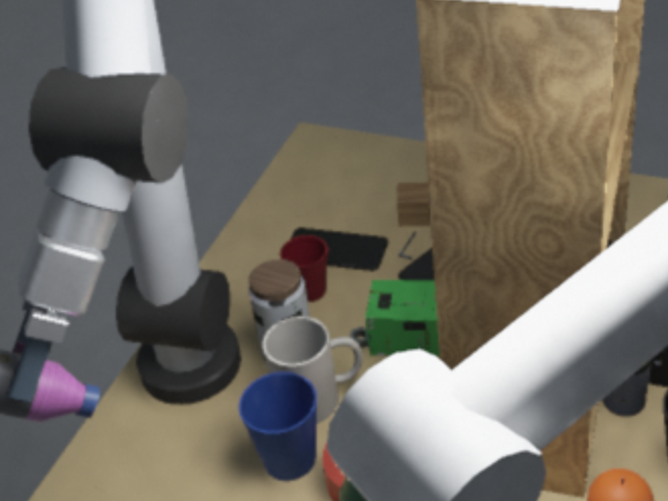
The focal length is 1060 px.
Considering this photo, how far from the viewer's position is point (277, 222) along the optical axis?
5.322 feet

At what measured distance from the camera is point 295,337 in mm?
1330

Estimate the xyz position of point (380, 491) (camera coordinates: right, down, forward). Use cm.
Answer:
(3.0, 15.3, 68.6)

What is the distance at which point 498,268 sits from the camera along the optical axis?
1005 millimetres

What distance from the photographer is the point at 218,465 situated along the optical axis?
4.254ft

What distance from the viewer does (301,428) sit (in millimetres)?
1199

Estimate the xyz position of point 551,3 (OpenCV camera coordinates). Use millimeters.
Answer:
(168, -192, 804)

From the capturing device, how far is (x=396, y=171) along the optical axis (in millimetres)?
1684

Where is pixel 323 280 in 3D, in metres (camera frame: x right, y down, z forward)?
(-0.013, 0.041, 1.469)

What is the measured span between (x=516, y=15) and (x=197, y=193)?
2.171m

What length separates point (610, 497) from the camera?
3.689 ft

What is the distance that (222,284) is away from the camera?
1343mm

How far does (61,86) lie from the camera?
3.139 ft
